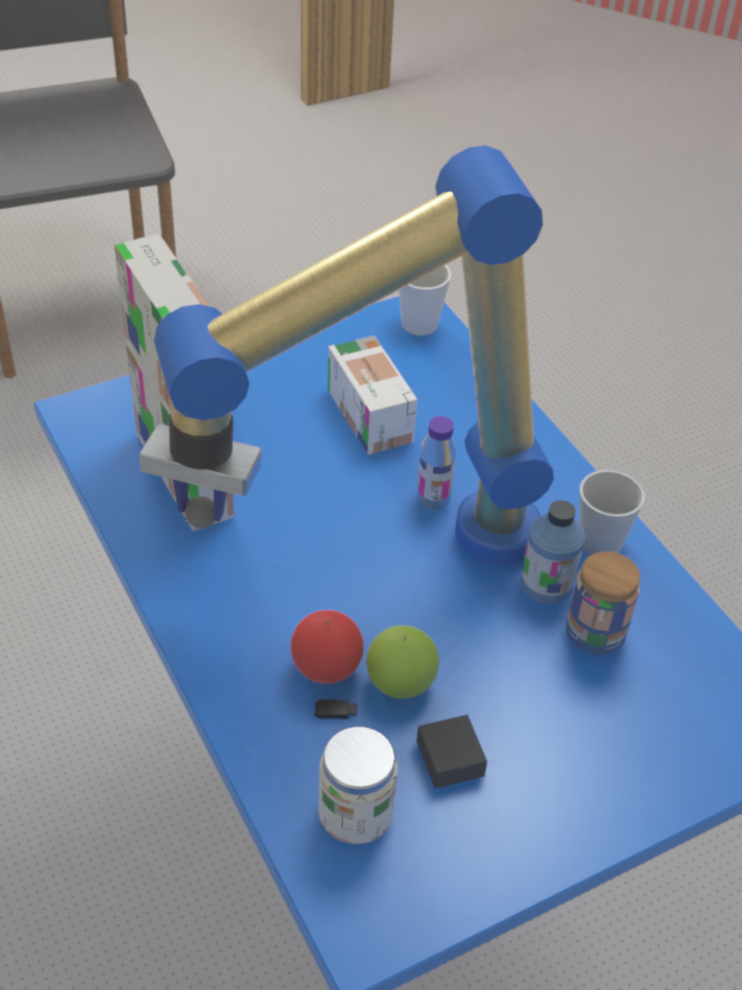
- Along whichever side is longest, how long is the jar at x=603, y=602?
- 0.12 meters
- How wide must the gripper open to fit around the jar at x=603, y=602?
- 0.07 meters
- Width of the bottle at x=437, y=464 greater than 0.07 meters?
- no
- Hey, how wide's the ball at x=200, y=512?
- 0.03 meters
- Tell me the distance between the camera and the bottle at x=437, y=464.
- 1.58 meters
